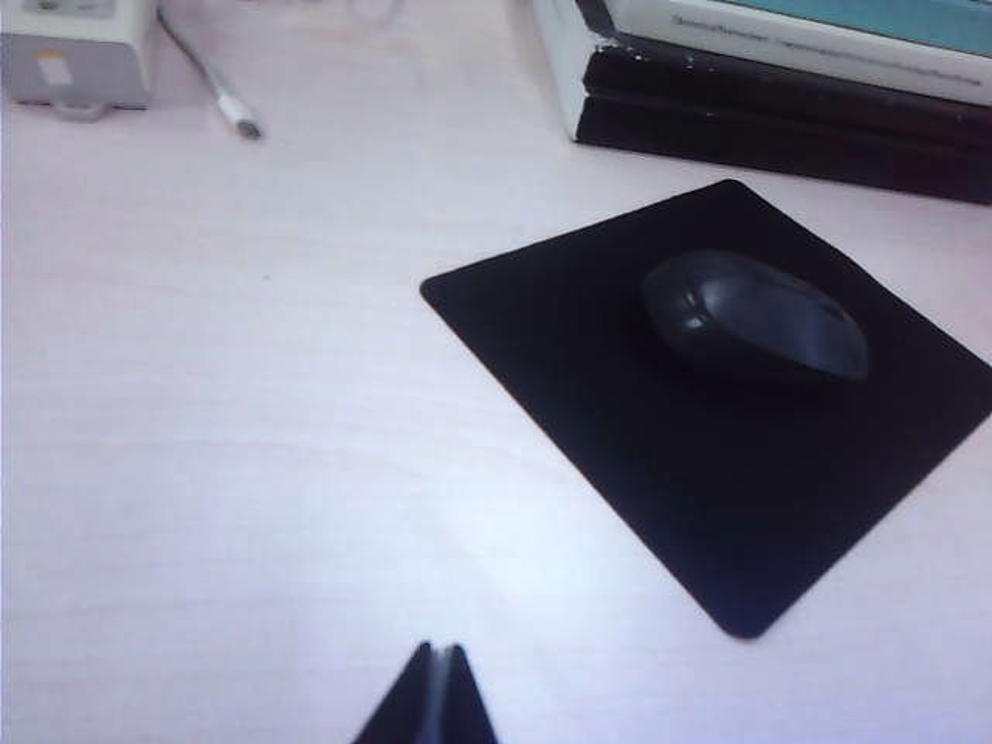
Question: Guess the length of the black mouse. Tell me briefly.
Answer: Roughly 9.5 cm.

